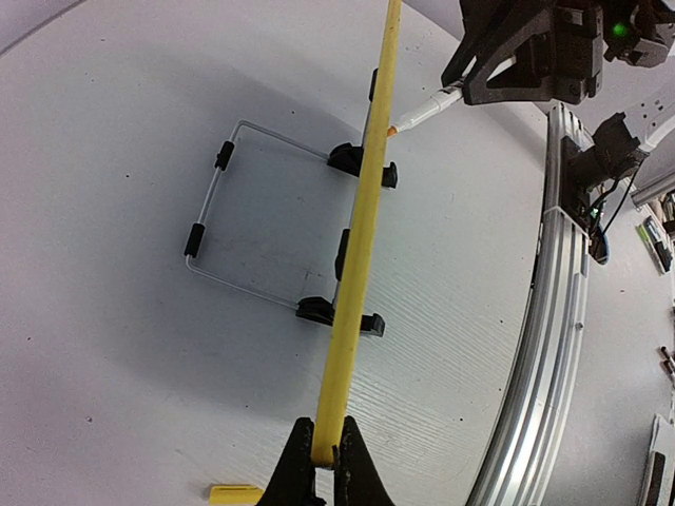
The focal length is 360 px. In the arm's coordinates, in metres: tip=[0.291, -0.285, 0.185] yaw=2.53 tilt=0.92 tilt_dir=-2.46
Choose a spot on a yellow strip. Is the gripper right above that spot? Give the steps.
Yellow strip: pixel (331, 411)
Spot straight below the gripper: (249, 408)
Gap right in the picture ≈ -0.009 m (as if seen from straight overhead; perspective puts the point's pixel right of the landing spot)
Gap up in the picture ≈ 0.006 m
Picture right, in the arm's axes = (cos(yaw), sin(yaw)) = (cos(2.53), sin(2.53)) = (-0.819, 0.574)
Picture up, in the arm's axes = (-sin(yaw), cos(yaw)) = (-0.574, -0.819)
Move = gap right × picture right + gap up × picture up = -0.009 × (-0.819, 0.574) + 0.006 × (-0.574, -0.819) = (0.004, -0.010) m
New position = tip + move = (0.291, -0.285) + (0.004, -0.010) = (0.295, -0.295) m
Distance to move = √(0.004² + (-0.010)²) = 0.011 m
Lined up (within 0.02 m)? 0.011 < 0.02, so yes
